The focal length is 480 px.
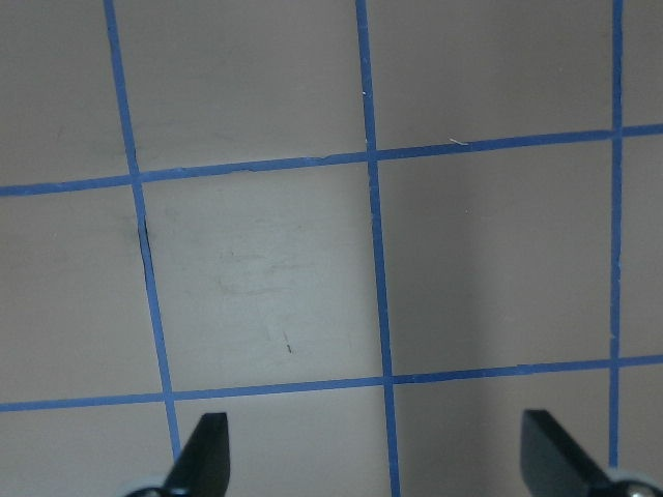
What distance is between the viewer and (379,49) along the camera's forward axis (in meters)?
0.462

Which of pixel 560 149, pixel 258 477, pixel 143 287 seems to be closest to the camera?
pixel 560 149

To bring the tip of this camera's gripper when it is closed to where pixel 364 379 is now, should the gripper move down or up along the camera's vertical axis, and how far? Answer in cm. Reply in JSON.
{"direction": "down", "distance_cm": 8.4}

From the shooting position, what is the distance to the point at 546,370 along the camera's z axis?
0.511 metres

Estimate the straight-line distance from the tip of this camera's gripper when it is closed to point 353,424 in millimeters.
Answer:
390

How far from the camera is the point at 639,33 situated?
1.490 feet

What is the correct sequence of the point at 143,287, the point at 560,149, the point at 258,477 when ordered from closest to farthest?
the point at 560,149
the point at 143,287
the point at 258,477

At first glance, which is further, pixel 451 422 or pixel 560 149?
pixel 451 422

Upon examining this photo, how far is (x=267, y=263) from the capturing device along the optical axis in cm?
49.9

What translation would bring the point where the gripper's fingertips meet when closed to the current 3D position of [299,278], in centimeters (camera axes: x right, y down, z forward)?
(-5.0, -2.7, 34.1)

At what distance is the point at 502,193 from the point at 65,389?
514 millimetres

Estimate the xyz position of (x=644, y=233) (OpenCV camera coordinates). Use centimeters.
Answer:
(31.4, -1.4, 48.5)

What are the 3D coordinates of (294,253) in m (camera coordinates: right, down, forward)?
(-0.043, 0.006, 0.497)

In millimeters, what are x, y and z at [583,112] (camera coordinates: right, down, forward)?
(242, -132, 467)

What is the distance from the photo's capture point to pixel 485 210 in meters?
0.485

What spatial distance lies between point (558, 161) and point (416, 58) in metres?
0.173

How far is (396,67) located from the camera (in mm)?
464

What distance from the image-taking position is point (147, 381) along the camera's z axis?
52.3cm

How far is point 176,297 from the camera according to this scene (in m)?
0.507

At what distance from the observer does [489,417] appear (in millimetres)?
522

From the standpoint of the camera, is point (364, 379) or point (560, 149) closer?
point (560, 149)

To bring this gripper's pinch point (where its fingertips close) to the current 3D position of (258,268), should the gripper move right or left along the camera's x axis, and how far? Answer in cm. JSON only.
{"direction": "left", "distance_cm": 9.3}

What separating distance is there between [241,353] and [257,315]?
1.83 inches

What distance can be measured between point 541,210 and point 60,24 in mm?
509

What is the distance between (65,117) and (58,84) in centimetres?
3.2

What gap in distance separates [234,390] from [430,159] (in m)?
0.322

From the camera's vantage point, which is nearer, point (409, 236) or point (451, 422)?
point (409, 236)
